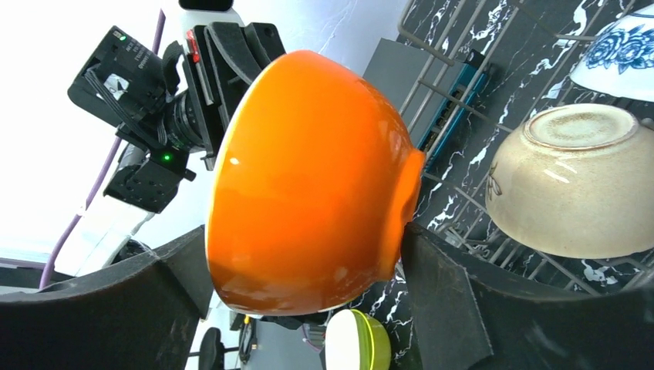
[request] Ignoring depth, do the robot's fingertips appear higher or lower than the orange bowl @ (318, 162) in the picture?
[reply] lower
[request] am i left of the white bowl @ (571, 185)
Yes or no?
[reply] yes
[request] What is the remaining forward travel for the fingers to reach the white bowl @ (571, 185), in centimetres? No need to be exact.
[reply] 5 centimetres
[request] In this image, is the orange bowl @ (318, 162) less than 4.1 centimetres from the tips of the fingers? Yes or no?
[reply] no
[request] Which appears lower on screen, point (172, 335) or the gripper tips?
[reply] point (172, 335)
